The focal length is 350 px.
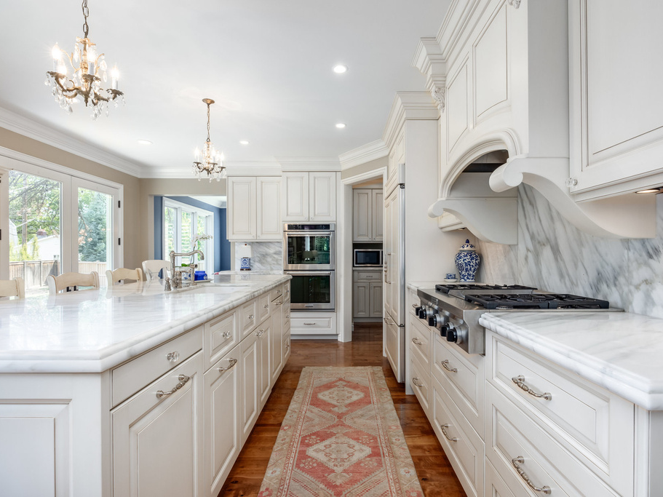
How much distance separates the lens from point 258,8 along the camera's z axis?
75.4 inches

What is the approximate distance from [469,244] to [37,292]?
454cm

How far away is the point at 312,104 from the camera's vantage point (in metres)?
3.16

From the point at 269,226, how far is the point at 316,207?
84 cm

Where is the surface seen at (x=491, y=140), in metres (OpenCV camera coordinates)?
(0.70, -0.47, 1.48)

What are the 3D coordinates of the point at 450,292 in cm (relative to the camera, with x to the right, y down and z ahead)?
(68, 25, 195)

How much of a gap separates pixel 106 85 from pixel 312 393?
3.10 metres

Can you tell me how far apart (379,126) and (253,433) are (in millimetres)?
3084

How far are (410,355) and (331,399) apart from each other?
730 millimetres

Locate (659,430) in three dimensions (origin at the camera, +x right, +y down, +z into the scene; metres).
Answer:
(0.62, 0.34, 0.63)

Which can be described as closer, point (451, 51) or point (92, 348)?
point (92, 348)

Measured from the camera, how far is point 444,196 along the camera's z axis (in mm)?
2210

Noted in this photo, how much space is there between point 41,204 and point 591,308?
201 inches

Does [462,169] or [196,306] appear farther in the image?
[462,169]

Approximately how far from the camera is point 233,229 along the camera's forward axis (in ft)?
17.4

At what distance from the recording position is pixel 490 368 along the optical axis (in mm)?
1286

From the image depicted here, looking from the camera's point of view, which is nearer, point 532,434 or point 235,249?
point 532,434

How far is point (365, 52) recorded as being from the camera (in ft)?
7.66

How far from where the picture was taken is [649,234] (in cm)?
119

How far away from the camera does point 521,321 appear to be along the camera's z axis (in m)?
1.16

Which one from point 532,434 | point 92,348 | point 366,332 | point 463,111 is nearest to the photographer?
point 92,348

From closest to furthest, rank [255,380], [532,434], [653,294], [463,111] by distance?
[532,434] → [653,294] → [463,111] → [255,380]

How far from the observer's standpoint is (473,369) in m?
1.44
